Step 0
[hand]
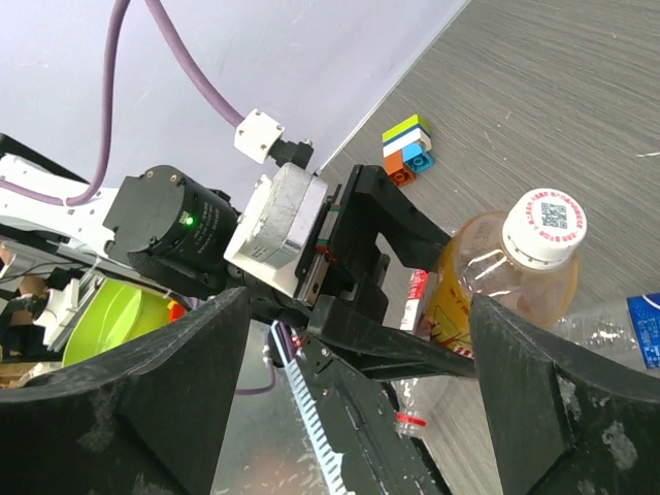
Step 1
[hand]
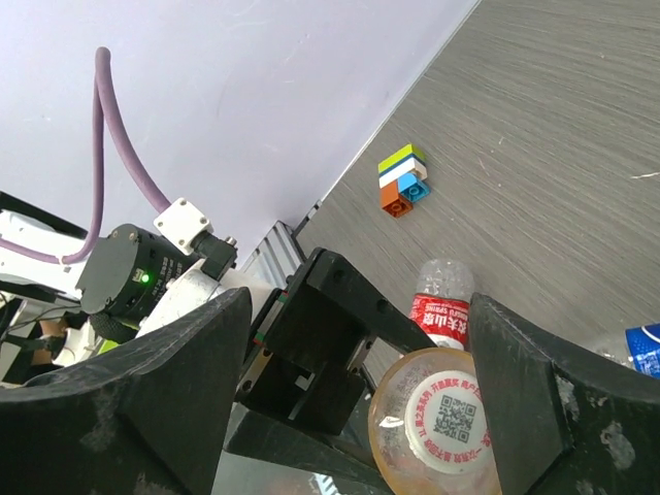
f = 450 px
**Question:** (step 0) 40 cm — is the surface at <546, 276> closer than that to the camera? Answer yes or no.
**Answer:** Yes.

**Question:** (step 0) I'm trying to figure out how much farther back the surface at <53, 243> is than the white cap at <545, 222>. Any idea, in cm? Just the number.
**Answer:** 32.8

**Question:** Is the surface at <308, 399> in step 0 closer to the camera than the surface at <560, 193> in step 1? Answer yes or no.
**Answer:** No.

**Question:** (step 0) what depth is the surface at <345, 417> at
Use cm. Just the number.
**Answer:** 55.5

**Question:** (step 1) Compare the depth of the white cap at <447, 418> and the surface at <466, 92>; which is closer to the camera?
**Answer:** white cap at <447, 418>

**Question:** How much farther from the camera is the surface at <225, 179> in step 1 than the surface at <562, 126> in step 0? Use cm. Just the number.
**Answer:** 31.8

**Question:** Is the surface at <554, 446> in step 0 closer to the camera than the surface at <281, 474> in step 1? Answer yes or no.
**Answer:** Yes.

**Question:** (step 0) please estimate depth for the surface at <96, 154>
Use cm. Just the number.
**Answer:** 74.6

